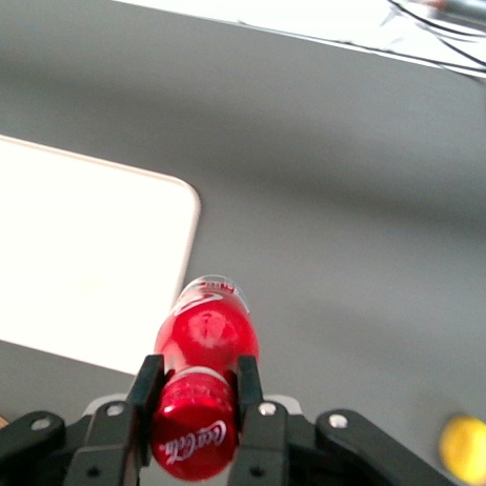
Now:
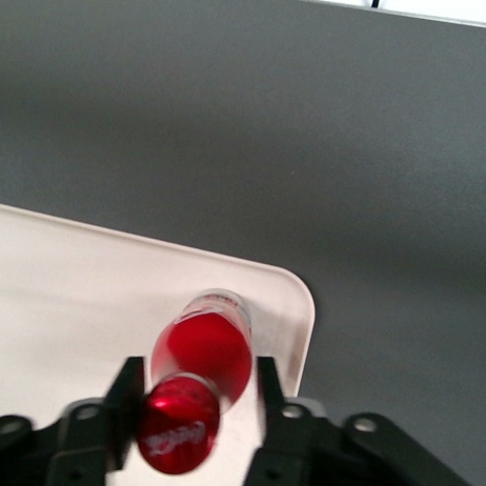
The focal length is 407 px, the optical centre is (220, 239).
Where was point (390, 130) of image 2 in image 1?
[249, 104]
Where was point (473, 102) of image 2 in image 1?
[299, 88]
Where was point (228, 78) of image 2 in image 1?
[153, 68]
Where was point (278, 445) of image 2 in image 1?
on the gripper
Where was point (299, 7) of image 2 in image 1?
[197, 25]
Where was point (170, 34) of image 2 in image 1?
[118, 38]
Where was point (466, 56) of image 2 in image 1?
[297, 59]
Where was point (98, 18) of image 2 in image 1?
[73, 26]
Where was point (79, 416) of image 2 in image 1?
on the gripper
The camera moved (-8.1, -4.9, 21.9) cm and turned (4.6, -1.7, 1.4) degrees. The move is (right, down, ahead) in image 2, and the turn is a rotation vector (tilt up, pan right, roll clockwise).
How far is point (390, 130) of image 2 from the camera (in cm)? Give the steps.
Match in image 1: (249, 104)
Lens distortion: small
With the camera's turn undone = (249, 104) rotated by (-4.6, 1.7, -1.4) degrees = (258, 138)
Shift in x = 258 - 390 = -132 px
Pixels from centre = 258 - 220 = 38 px
Depth = (focal length × move right - pixels from centre × move ahead) / shift = (407 × (-8.1) - 38 × 21.9) / (-132) = (-3296.7 - 832.2) / (-132) = -4128.9 / (-132) = 31.3 cm
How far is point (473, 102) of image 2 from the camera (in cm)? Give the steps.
Match in image 1: (299, 88)
Lens distortion: small
With the camera's turn undone = (299, 88) rotated by (-4.6, 1.7, -1.4) degrees = (306, 121)
Shift in x = 306 - 473 = -167 px
Pixels from centre = 306 - 220 = 86 px
Depth = (focal length × move right - pixels from centre × move ahead) / shift = (407 × (-8.1) - 86 × 21.9) / (-167) = (-3296.7 - 1883.4) / (-167) = -5180.1 / (-167) = 31.0 cm
